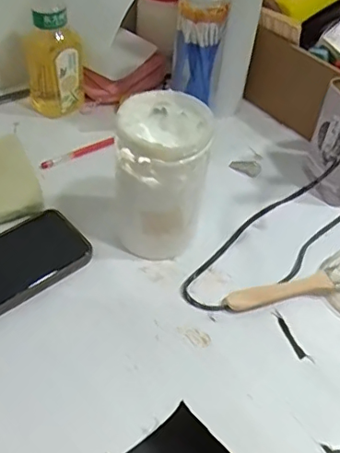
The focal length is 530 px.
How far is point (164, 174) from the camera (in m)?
0.46
